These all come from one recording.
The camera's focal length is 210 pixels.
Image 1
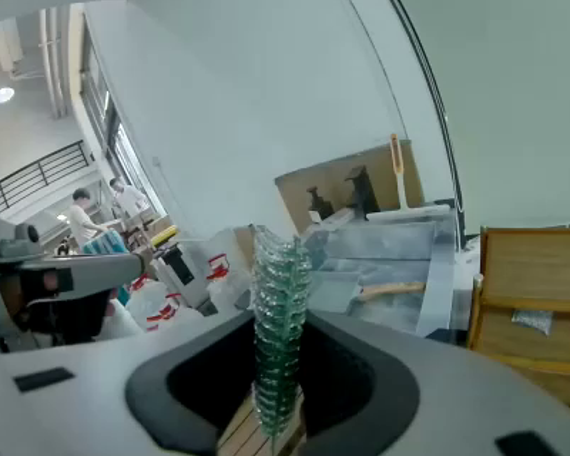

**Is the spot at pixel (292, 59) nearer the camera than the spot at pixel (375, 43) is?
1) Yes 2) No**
2) No

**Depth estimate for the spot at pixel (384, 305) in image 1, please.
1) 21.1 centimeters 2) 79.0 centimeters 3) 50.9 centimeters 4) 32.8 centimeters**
3) 50.9 centimeters

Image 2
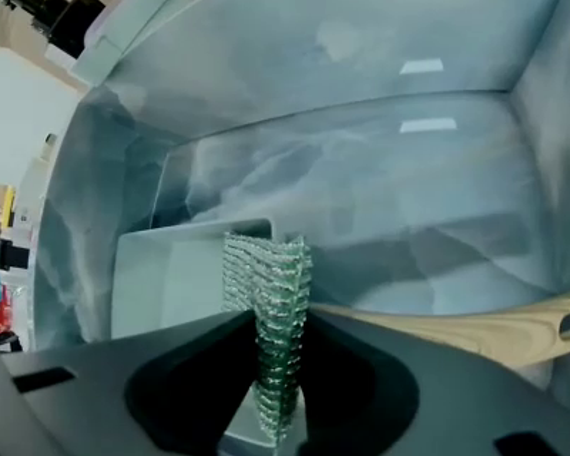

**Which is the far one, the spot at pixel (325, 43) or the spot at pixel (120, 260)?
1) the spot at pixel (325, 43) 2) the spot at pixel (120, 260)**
2) the spot at pixel (120, 260)

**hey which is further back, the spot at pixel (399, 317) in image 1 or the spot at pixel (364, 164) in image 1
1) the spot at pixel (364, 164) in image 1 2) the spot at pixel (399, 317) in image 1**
1) the spot at pixel (364, 164) in image 1

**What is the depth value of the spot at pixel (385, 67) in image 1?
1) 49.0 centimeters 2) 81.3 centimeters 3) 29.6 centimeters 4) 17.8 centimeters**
1) 49.0 centimeters

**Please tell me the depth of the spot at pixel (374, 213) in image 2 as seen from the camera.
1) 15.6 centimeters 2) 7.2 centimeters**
1) 15.6 centimeters

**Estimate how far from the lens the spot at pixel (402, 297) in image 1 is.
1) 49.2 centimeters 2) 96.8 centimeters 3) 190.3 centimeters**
1) 49.2 centimeters

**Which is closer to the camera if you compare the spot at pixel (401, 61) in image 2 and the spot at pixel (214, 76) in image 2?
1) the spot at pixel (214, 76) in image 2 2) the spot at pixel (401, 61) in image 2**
2) the spot at pixel (401, 61) in image 2

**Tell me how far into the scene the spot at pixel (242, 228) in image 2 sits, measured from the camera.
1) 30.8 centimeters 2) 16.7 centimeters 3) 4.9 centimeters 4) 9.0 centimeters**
2) 16.7 centimeters

